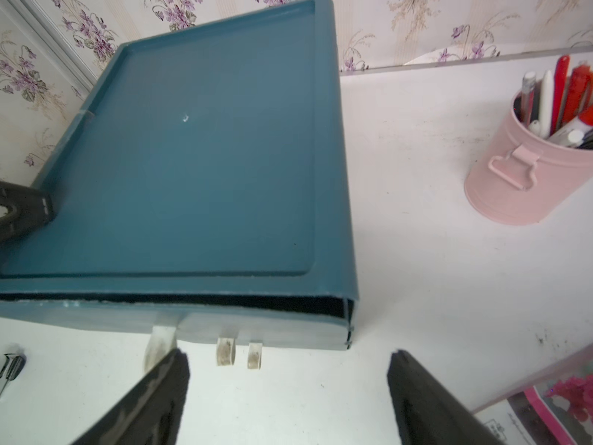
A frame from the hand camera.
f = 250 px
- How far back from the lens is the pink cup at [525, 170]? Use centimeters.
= 24.9
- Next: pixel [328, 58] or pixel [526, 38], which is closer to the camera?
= pixel [328, 58]
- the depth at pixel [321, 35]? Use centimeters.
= 16.5
